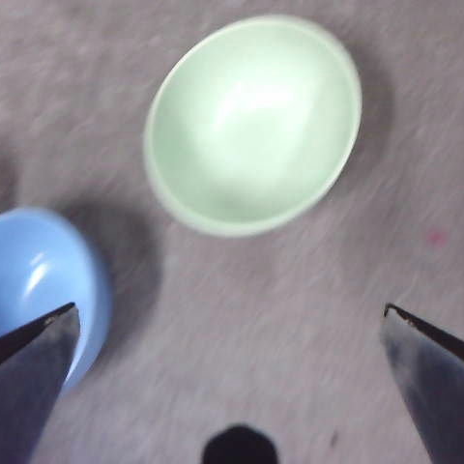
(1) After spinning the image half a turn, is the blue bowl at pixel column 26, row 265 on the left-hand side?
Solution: no
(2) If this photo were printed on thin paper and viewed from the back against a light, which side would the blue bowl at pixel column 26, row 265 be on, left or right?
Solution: right
